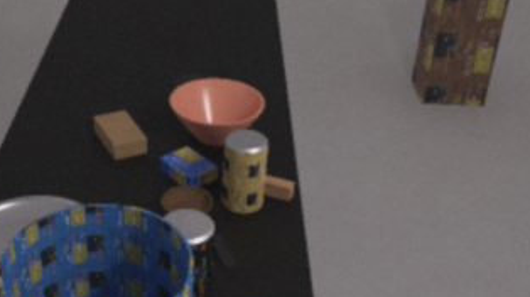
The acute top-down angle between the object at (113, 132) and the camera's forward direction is 32°.
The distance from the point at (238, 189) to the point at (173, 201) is 11.3 centimeters.
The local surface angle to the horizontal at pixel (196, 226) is 0°.
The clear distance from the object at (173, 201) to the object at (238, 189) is 2.0 centimeters.
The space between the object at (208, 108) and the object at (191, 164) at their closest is 3.2 centimeters.
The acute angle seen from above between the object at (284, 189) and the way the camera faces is 73°.
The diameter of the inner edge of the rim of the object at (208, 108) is 16.1 centimeters.
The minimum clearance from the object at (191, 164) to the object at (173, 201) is 1.4 centimeters.
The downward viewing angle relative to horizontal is 32°.
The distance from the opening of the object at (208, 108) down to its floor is 6.6 centimeters.
